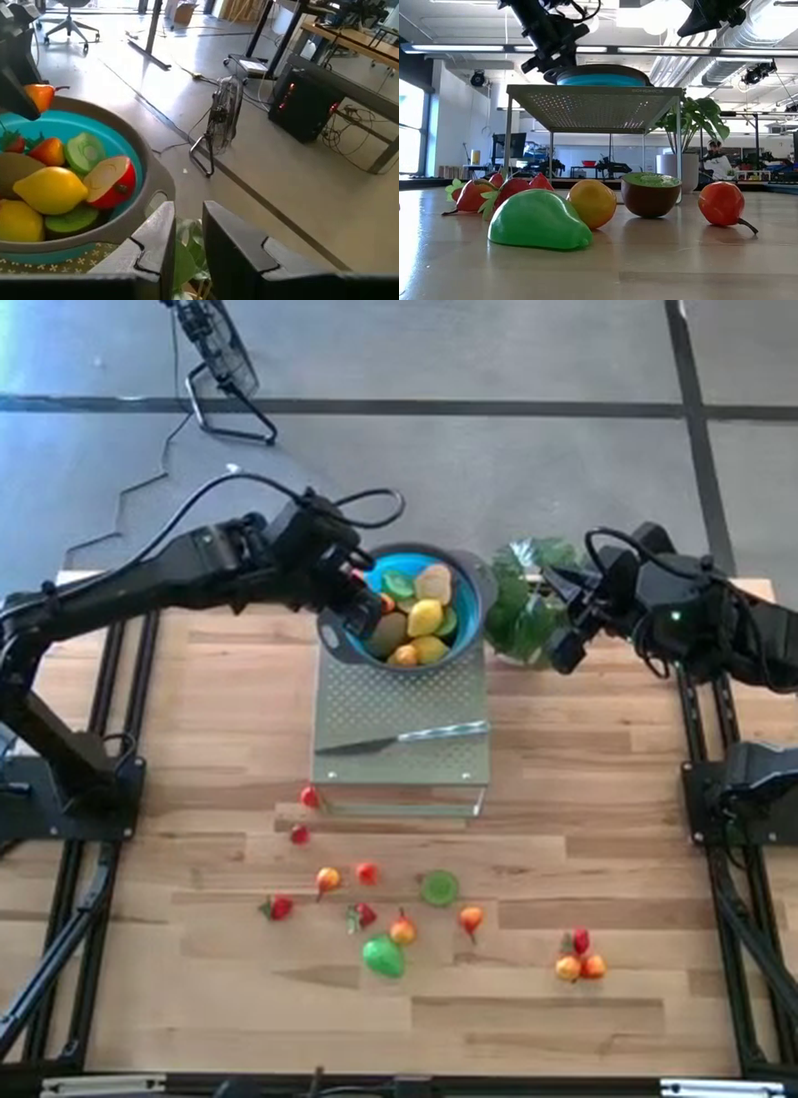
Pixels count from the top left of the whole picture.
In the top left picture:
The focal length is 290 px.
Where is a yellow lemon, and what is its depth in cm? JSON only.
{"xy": [57, 190], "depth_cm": 25.0}
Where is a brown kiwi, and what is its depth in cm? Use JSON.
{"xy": [9, 170], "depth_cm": 27.3}
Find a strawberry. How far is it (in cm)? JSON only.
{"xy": [12, 142], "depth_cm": 30.3}
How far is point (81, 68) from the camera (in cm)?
277.1
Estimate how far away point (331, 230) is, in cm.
186.2
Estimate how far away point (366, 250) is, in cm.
179.8
